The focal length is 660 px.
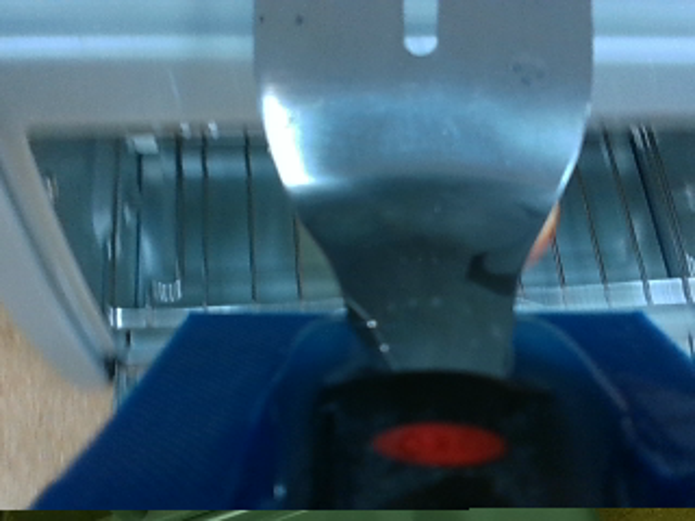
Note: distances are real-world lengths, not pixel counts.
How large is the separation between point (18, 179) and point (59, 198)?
0.019 m

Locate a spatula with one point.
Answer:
(424,174)

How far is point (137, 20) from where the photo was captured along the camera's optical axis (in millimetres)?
164

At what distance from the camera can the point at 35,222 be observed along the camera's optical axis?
7.74 inches

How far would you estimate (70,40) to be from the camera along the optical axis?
16.1 centimetres

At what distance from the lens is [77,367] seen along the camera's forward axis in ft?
0.890

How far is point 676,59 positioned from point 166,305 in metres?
0.192

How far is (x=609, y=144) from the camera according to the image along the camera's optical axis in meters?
0.369

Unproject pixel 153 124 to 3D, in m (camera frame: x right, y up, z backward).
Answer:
(-0.055, 0.036, -0.178)

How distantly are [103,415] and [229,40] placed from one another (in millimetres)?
259

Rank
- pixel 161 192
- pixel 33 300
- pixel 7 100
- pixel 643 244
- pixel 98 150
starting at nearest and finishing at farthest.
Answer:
pixel 7 100 → pixel 33 300 → pixel 98 150 → pixel 161 192 → pixel 643 244

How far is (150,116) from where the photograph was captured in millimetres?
175

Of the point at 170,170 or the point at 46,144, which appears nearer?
the point at 46,144

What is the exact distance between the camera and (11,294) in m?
0.216

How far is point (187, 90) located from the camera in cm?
17.1

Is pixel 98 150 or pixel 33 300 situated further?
pixel 98 150

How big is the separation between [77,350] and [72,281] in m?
0.044

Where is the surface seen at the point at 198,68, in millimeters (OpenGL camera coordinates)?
(-40, 48, -167)
